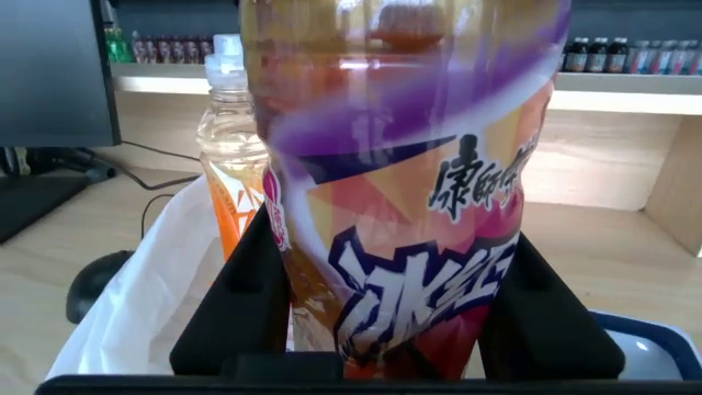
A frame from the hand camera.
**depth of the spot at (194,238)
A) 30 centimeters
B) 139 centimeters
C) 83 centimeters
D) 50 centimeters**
A)

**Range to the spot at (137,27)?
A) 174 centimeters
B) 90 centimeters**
A)

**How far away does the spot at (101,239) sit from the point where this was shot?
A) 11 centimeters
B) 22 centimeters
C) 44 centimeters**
C)

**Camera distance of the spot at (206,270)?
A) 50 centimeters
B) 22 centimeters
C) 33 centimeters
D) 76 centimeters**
C)

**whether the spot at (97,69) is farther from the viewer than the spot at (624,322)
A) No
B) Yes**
B)

